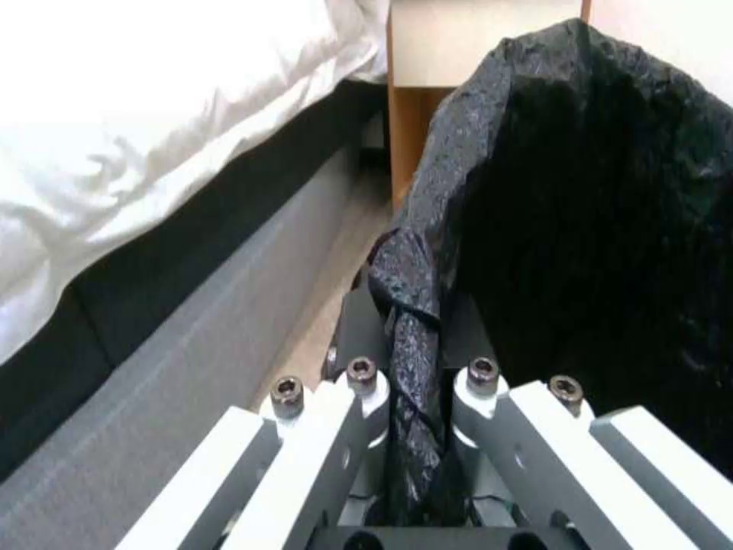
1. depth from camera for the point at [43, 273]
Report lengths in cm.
roughly 31.7 centimetres
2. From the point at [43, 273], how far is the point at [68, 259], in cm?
roughly 2.2 centimetres
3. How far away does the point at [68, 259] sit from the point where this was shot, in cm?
roughly 33.6 centimetres
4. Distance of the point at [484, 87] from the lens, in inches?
roughly 5.1 inches
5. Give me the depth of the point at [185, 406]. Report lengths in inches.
roughly 19.7 inches
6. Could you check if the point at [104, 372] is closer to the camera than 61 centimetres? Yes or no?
yes
